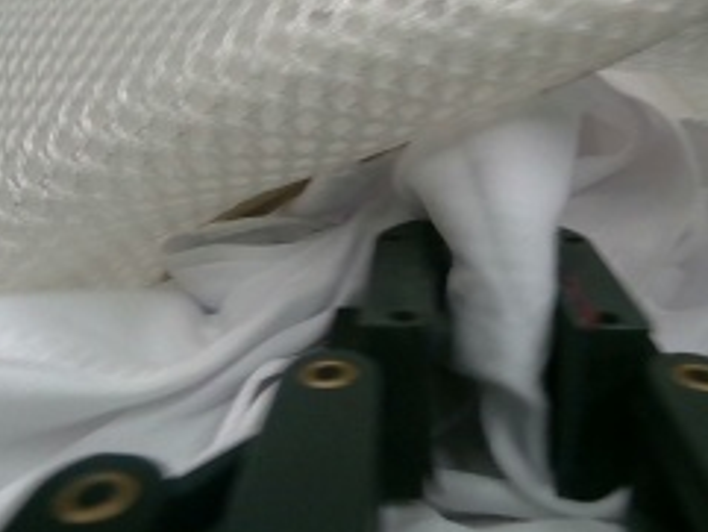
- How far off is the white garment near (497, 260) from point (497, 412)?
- ~2 centimeters
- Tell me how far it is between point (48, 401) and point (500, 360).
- ~7 centimeters
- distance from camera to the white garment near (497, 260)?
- ~8 centimeters
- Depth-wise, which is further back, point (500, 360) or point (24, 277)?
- point (24, 277)
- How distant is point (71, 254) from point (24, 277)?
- ~1 centimeter
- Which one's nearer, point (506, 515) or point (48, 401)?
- point (506, 515)
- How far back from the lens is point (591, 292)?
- ~8 centimeters
